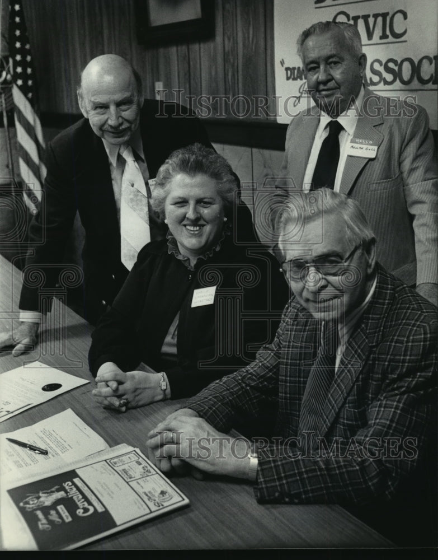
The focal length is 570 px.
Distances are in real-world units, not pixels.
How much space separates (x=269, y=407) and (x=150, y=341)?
0.44 metres

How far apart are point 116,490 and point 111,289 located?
69cm

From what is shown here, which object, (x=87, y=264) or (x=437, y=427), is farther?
(x=87, y=264)

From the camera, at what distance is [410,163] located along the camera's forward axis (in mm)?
1606

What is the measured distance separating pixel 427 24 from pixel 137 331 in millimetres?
1236

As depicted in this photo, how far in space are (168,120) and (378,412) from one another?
1.02m

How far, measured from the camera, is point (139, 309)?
72.6 inches

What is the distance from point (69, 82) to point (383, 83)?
95 cm

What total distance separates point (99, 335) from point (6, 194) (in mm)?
561

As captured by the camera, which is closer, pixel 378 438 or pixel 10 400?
pixel 378 438

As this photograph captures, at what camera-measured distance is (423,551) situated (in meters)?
1.70

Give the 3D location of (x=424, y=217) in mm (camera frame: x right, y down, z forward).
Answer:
(593, -182, 1639)

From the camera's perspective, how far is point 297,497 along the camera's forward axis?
1.32 m

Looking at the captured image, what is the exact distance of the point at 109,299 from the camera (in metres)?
1.87

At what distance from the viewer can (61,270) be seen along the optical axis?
73.4 inches

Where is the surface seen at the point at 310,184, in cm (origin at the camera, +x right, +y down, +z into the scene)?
(26, -27, 162)

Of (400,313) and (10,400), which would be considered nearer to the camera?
(400,313)

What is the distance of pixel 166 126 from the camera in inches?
67.0

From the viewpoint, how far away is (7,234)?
1.89 meters

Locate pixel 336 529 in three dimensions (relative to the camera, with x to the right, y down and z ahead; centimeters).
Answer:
(26, 54, 124)

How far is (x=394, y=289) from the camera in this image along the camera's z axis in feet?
4.81
